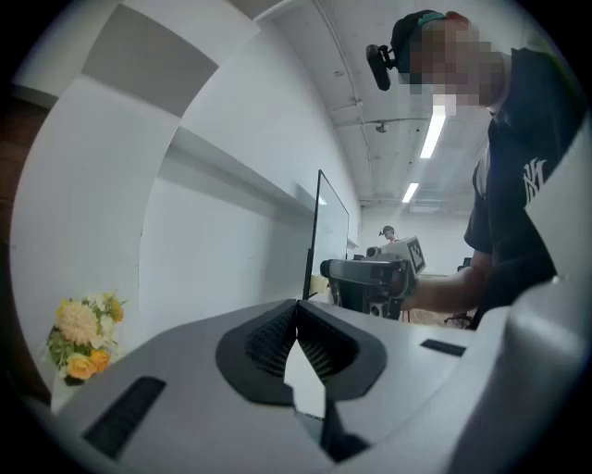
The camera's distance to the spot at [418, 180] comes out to 117.1 inches.
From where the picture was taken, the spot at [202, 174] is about 20.6 inches away.
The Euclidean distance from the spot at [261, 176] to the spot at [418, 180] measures 174.6 inches.
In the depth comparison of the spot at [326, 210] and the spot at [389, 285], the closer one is the spot at [389, 285].
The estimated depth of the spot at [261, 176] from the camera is 25.7 inches.
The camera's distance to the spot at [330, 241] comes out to 46.5 inches.
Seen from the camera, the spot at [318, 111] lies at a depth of 51.5 inches.
